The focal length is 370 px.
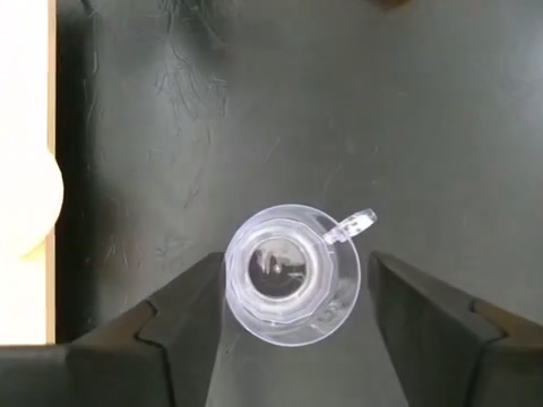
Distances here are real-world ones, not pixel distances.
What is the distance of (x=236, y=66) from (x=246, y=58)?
0.010 m

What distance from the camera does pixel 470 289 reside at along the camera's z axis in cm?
28.2

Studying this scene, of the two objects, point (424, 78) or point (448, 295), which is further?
point (424, 78)

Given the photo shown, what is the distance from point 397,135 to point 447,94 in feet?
0.189

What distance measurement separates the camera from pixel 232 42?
0.968 feet

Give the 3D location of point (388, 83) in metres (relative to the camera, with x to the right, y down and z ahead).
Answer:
(0.096, -0.099, 0.303)

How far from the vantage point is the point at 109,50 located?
0.933 ft

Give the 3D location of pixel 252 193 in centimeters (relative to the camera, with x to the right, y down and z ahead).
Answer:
(-1.4, -0.7, 27.9)

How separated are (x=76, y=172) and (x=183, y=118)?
89 millimetres

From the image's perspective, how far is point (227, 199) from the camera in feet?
0.907

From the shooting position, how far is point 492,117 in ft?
1.004

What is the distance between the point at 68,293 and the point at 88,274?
1.9 centimetres

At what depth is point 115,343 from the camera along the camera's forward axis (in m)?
0.059

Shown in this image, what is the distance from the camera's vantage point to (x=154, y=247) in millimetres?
266

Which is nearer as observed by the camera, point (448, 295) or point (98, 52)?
point (448, 295)

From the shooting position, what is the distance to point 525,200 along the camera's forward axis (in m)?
0.297

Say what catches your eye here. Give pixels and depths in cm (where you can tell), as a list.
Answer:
- clear glass cup (290, 271)
- small handle (354, 224): 28.2 cm
